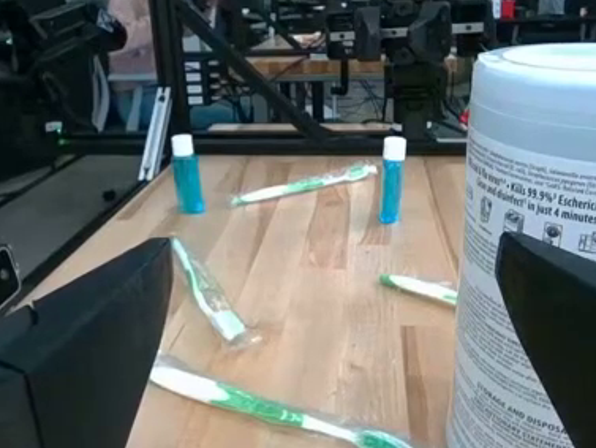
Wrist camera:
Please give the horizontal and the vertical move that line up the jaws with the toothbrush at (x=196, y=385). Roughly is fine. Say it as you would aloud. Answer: Three inches to the left; seven inches down
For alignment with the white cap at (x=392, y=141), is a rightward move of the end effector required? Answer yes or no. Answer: Yes
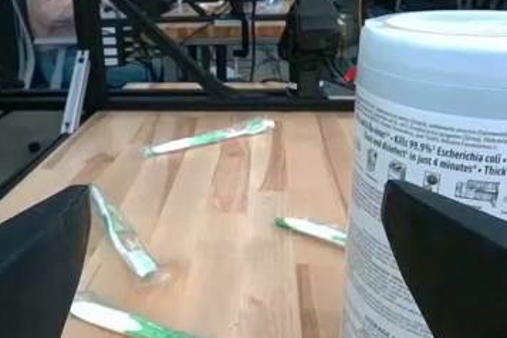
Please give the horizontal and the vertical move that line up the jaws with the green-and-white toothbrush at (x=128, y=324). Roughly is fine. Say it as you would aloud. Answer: Three inches to the left; seven inches down
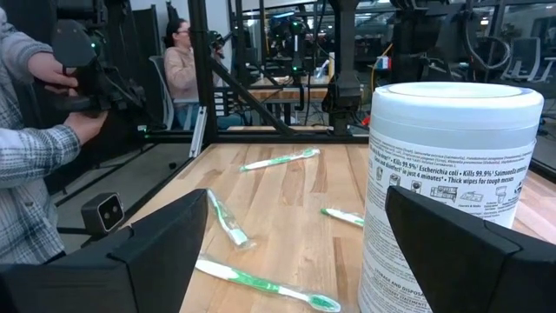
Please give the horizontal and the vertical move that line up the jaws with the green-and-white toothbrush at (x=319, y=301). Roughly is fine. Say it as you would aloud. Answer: One inch to the right; seven inches down
